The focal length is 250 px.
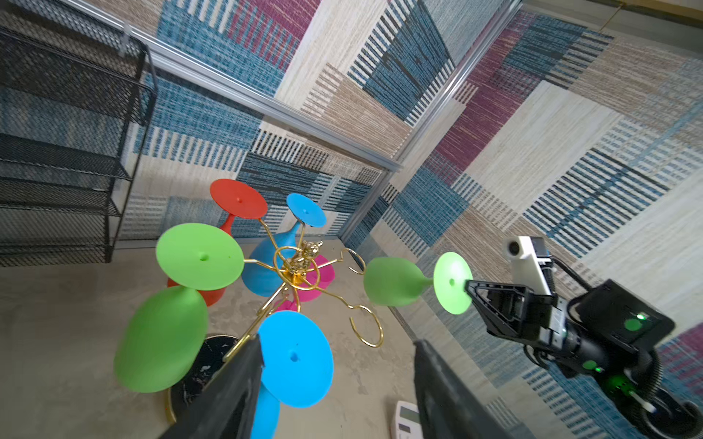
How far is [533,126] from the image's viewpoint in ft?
2.283

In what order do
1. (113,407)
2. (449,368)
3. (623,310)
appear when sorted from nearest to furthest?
(449,368), (623,310), (113,407)

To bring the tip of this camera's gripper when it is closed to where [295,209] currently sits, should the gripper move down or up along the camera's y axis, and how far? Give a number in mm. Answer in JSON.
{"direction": "up", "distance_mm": 56}

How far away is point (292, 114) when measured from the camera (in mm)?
520

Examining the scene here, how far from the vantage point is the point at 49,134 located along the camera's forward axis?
0.375m

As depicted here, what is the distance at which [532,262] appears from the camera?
350mm

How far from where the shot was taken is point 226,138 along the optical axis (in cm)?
53.8

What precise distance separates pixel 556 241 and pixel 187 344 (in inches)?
33.20

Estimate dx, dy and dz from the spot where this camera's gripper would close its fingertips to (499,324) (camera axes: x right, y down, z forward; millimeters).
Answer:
(219, 90, 234)

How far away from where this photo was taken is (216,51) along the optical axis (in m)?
0.421

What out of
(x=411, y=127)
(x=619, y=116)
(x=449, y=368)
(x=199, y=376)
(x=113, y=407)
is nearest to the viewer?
(x=449, y=368)

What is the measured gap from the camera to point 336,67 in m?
0.564

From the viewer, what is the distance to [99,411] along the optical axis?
0.334 meters

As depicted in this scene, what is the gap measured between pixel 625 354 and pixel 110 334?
744 mm

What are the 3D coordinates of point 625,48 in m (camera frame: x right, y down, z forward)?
(0.691, -0.365, 0.588)

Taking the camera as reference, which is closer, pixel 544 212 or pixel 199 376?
pixel 199 376

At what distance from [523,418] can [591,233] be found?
0.507 m

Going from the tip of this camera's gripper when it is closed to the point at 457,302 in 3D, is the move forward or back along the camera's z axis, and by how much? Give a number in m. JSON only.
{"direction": "forward", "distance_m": 0.234}

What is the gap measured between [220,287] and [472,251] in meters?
0.781

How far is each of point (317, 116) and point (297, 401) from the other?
578 millimetres

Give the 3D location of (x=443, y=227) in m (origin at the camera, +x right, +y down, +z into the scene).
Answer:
(0.365, 0.050, 0.847)

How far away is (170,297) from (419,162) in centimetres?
85.5

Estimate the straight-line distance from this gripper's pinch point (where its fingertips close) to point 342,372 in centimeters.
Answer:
58.5

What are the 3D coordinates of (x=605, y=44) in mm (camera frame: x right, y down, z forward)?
(669, -389, 612)

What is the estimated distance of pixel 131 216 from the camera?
0.526 meters

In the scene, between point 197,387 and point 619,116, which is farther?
point 619,116

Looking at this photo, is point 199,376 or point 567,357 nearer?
point 567,357
